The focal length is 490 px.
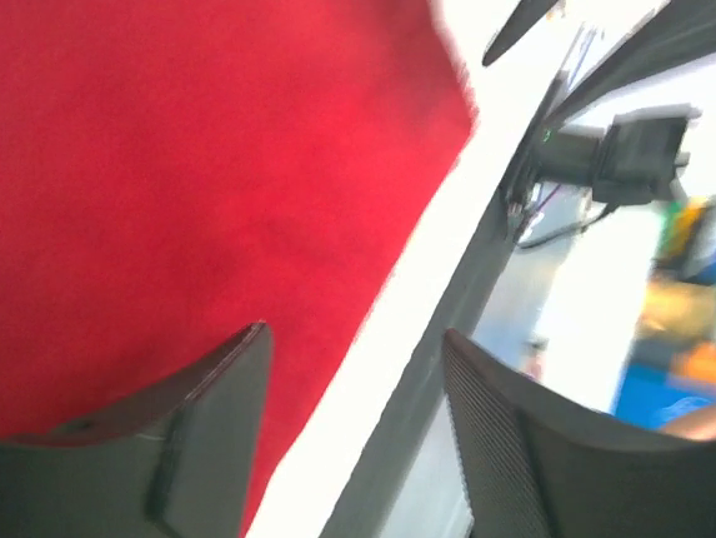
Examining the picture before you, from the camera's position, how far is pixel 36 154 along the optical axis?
0.378ft

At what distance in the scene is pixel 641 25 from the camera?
0.164 meters

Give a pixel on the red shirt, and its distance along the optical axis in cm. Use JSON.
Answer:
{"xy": [179, 160], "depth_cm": 15.0}

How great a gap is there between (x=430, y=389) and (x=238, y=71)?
34.7 centimetres

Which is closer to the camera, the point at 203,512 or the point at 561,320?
the point at 203,512

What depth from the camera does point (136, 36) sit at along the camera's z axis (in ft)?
0.422

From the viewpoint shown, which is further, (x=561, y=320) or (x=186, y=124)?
(x=561, y=320)

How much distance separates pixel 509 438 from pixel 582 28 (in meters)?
0.636

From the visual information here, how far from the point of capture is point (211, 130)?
0.516ft

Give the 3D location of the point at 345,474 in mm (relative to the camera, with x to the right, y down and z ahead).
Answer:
(-8, 139, 328)

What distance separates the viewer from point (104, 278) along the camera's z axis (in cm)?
13.8

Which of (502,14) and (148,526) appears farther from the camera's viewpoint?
(502,14)

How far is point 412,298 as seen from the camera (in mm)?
350

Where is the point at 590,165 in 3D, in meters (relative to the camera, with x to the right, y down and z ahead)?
(0.231, -0.102, 0.487)

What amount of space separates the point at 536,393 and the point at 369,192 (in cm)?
16.5

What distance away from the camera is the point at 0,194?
4.36 inches

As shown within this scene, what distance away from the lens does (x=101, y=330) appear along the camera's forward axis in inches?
5.58

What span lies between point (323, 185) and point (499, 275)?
379mm
